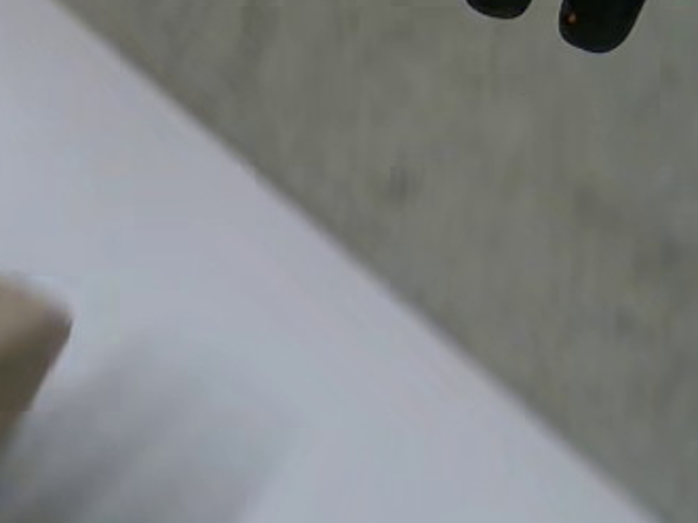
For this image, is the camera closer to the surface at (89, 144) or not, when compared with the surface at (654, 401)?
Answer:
yes
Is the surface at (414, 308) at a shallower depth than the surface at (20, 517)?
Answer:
no
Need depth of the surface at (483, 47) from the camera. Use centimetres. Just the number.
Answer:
64.2
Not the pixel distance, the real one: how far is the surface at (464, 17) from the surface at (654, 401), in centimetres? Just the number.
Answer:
33.0
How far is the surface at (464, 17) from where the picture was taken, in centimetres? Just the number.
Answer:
64.0
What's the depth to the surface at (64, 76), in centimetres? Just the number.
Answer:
62.7
